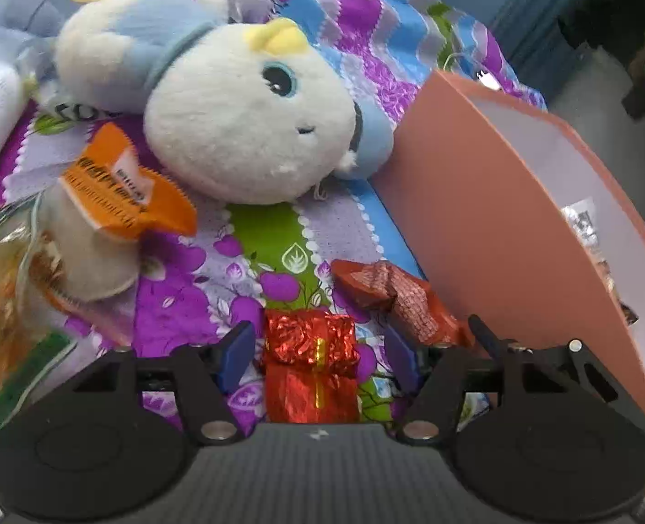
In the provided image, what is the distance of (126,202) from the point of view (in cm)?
14.8

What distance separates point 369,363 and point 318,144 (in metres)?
0.135

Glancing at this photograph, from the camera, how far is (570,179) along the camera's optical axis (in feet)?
1.240

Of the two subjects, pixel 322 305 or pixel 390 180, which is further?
pixel 390 180

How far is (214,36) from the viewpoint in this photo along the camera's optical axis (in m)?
0.158

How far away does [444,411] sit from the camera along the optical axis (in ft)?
0.222

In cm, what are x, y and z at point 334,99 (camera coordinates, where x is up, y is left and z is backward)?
(9.8, -0.8, -18.9)

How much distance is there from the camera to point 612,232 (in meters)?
0.335

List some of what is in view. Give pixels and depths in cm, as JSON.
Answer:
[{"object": "red foil packet", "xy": [311, 364], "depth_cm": 17.3}, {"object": "fuzzy plush toy", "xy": [230, 113], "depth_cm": 15.8}, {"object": "smooth matt cardboard box", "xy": [482, 218], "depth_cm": 20.5}]

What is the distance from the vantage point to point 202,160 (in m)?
0.167

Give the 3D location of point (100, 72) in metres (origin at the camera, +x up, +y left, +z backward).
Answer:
(0.112, 0.134, -0.149)

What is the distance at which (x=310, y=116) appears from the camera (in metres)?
0.178

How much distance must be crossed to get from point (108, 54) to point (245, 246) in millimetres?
150

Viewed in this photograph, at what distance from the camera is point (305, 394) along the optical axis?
162 mm

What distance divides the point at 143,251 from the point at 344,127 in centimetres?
14.2

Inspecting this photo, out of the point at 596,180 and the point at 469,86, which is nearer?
the point at 469,86

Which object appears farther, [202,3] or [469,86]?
[469,86]

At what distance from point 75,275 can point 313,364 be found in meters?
0.130
